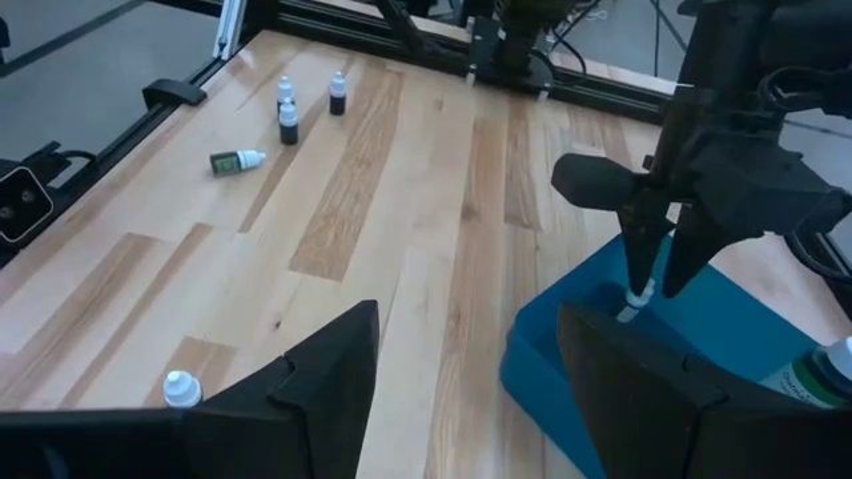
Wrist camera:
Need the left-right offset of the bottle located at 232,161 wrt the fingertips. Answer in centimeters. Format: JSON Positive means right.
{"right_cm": -19.2}

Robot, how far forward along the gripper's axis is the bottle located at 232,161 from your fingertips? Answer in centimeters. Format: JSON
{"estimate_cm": 30.4}

